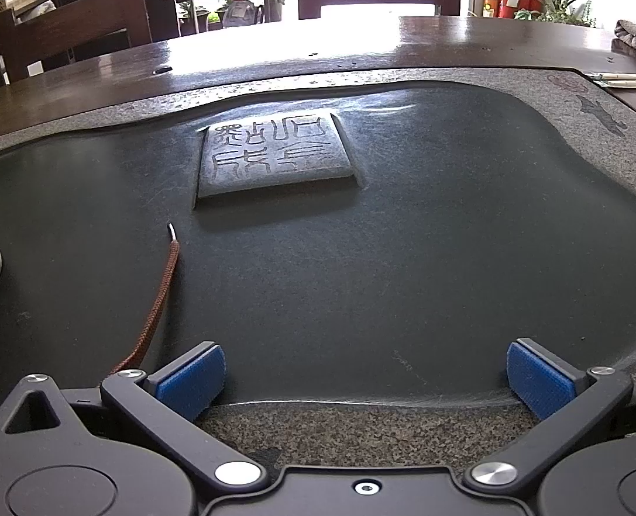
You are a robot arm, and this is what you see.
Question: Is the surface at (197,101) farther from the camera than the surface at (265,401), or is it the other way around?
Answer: surface at (197,101)

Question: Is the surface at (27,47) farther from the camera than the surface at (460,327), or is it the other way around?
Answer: surface at (27,47)

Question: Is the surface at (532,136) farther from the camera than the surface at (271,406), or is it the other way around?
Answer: surface at (532,136)

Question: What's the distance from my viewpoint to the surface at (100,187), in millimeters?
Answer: 261

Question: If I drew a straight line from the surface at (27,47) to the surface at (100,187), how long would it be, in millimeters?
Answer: 902

